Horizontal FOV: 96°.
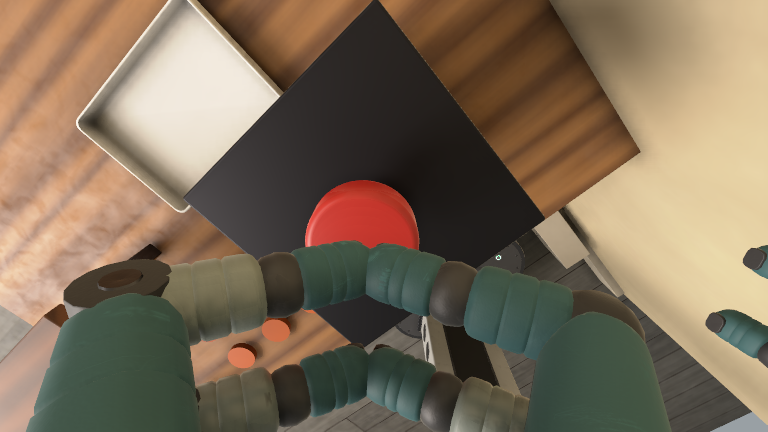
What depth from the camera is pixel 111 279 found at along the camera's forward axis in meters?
0.068

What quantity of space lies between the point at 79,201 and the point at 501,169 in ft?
1.742

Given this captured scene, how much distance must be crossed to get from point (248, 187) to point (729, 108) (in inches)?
13.95

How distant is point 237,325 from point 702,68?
0.353m

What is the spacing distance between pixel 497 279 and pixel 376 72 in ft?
0.466

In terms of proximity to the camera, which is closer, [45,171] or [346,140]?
[346,140]

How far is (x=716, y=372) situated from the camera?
94.5 cm

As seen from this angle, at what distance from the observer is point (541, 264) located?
1.434 m

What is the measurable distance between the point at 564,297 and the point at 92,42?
1.707 ft

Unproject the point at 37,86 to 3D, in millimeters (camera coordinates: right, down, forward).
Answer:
(-401, -150, 401)

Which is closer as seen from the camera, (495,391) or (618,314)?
(618,314)

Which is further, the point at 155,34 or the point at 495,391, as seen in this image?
the point at 155,34

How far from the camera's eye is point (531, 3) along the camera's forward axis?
14.62 inches

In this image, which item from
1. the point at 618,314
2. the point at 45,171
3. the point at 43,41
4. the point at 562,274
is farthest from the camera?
the point at 562,274

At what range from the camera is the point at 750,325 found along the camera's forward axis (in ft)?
0.534

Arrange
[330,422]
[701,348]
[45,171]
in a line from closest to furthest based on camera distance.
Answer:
[45,171], [701,348], [330,422]

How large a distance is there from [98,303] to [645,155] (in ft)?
1.744

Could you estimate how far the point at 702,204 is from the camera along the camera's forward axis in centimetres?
39.5

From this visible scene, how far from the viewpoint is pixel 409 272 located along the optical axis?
8.5 cm

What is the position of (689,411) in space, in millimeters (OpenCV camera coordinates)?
(1549, 991, 1760)

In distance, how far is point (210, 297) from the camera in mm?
72

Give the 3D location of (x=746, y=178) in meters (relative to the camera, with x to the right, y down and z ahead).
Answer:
(0.315, -0.033, 0.302)

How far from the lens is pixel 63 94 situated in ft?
1.328
